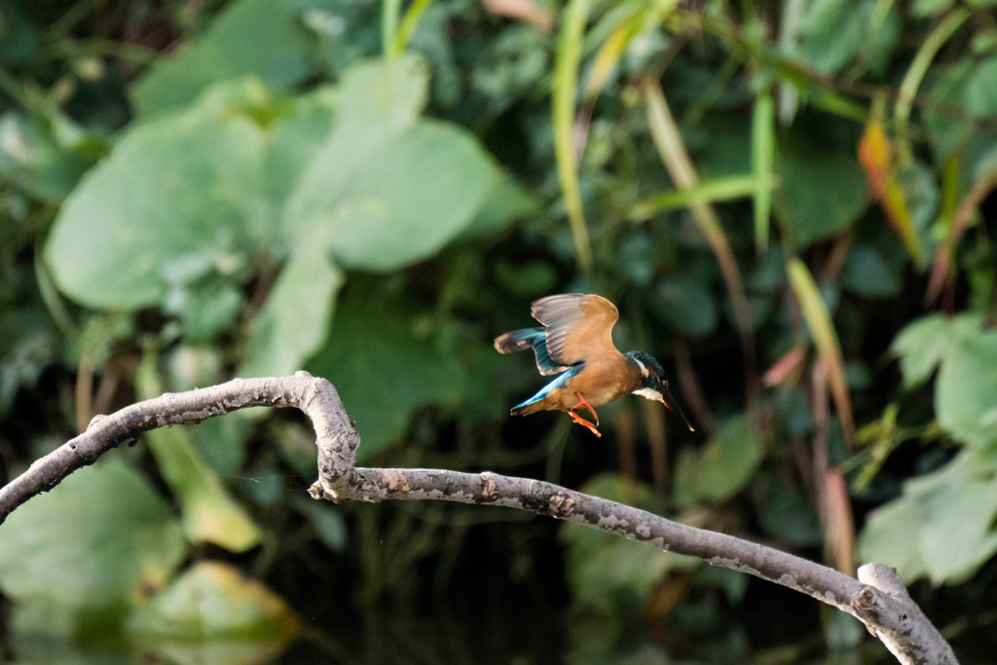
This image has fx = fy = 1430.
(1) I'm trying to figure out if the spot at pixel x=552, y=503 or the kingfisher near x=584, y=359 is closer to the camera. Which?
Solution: the kingfisher near x=584, y=359
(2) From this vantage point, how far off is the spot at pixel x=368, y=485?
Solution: 4.1 feet
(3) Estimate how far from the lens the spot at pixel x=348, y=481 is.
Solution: 4.1 feet
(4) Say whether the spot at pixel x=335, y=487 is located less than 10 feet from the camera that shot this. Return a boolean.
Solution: true
